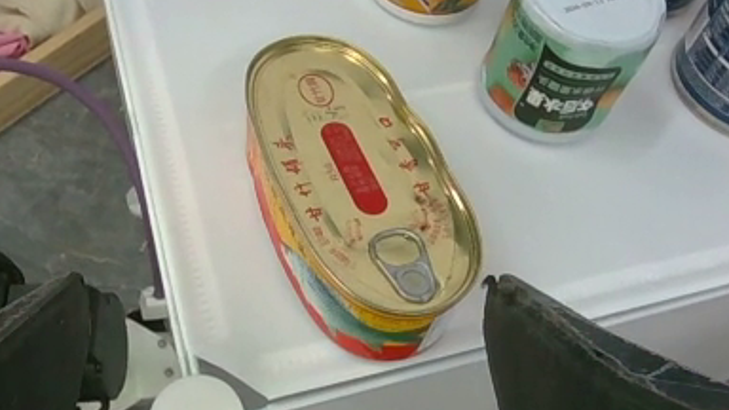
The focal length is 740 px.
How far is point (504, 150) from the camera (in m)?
0.365
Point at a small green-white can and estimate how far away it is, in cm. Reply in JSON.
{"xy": [585, 14], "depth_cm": 32.2}
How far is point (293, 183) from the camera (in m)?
0.295
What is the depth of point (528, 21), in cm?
32.6
